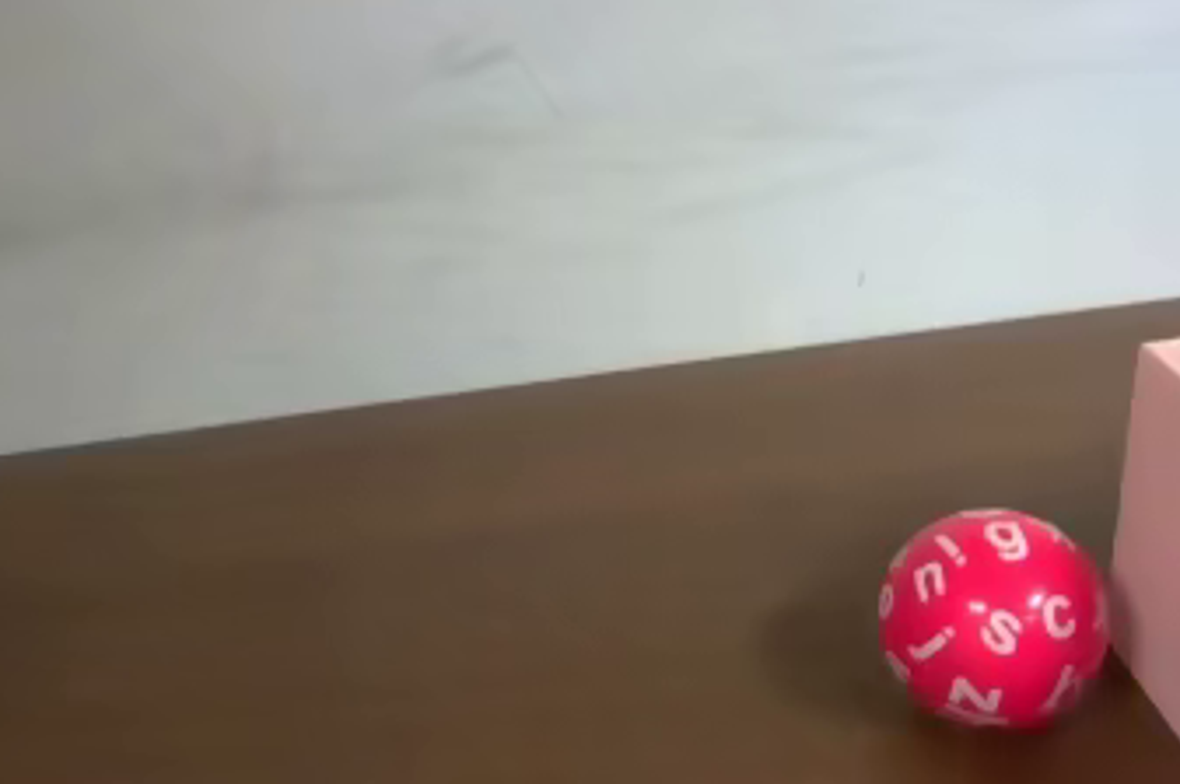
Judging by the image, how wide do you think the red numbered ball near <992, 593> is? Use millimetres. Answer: I'd say 61 mm.
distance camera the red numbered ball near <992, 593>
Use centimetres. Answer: I'd say 31.8 cm.
